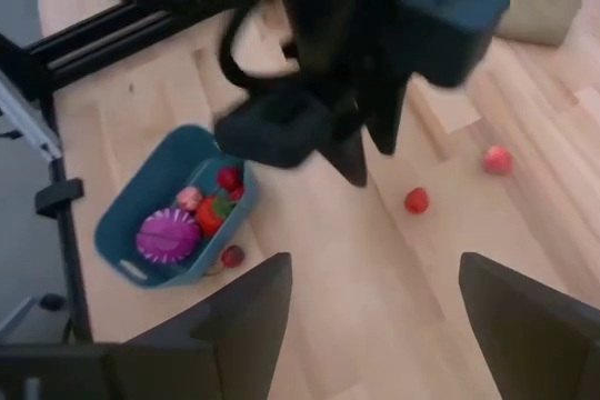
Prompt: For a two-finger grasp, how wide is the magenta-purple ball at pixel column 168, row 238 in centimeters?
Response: 5.6 centimetres

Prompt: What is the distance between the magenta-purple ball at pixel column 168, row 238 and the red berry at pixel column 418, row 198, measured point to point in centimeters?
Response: 24.6 centimetres

